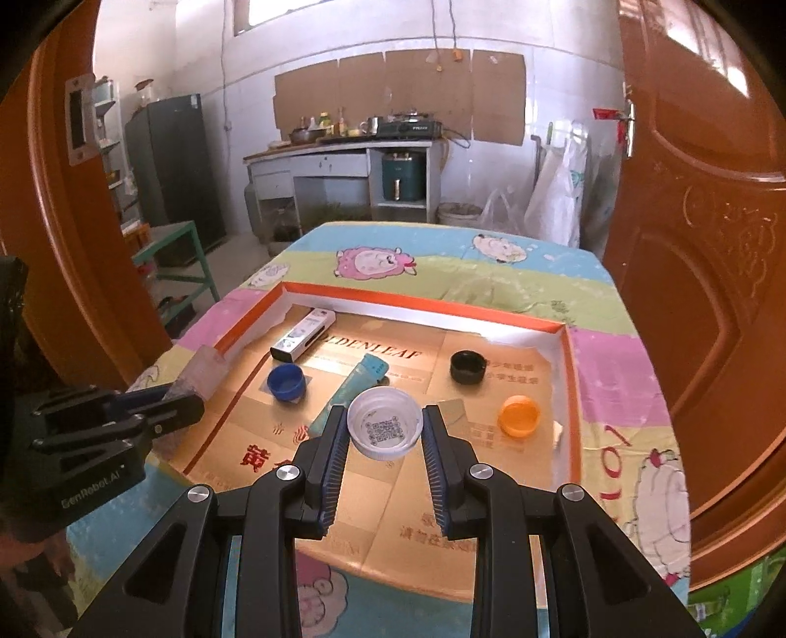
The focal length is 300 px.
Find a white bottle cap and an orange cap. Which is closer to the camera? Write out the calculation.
White bottle cap: at (383, 417), depth: about 12.1 cm
Orange cap: at (517, 419), depth: about 19.3 cm
Comparison: 12.1 < 19.3
Closer to the camera: white bottle cap
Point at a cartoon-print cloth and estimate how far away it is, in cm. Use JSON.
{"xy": [631, 468], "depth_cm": 15.9}
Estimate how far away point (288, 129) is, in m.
1.85
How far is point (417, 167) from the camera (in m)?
1.48
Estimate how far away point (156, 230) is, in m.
1.29
